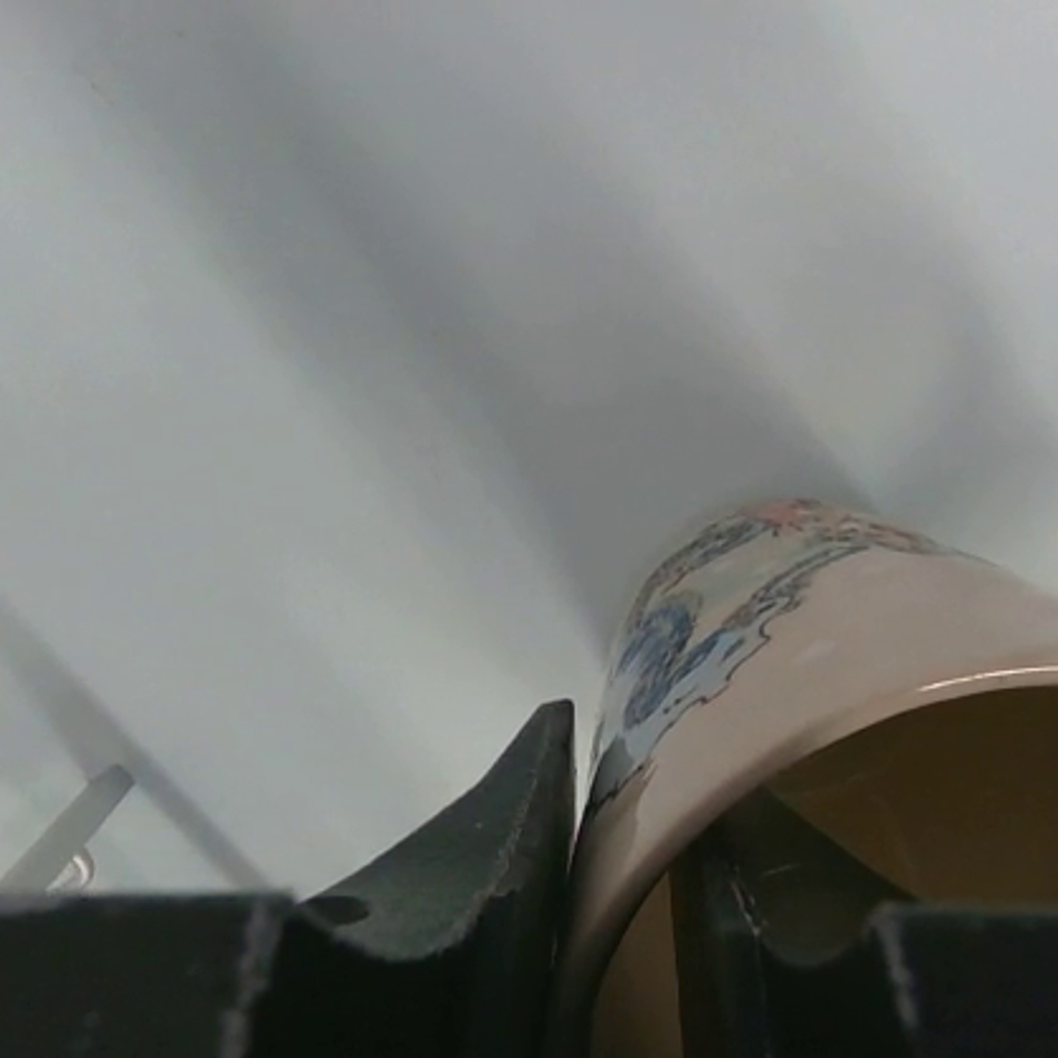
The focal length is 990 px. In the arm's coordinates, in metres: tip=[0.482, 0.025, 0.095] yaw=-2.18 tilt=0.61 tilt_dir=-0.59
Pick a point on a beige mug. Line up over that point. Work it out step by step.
Beige mug: at (1003, 740)
Going straight down, the gripper lands at: (629, 623)
Offset right in the image ~ 0.061 m
Offset up in the image ~ -0.006 m
Image right, in the arm's axes = (cos(yaw), sin(yaw)) = (cos(-2.18), sin(-2.18)) = (-0.572, -0.820)
Image up, in the arm's axes = (-sin(yaw), cos(yaw)) = (0.820, -0.572)
Move = offset right * image right + offset up * image up = 0.061 * (-0.572, -0.820) + (-0.006) * (0.820, -0.572) = (-0.040, -0.047) m
Target = tip + move = (0.482, 0.025) + (-0.040, -0.047) = (0.442, -0.022) m
Distance to move = sqrt((-0.040)**2 + (-0.047)**2) = 0.062 m
Lined up before the move (within 0.02 m)? 0.062 >= 0.02, so no
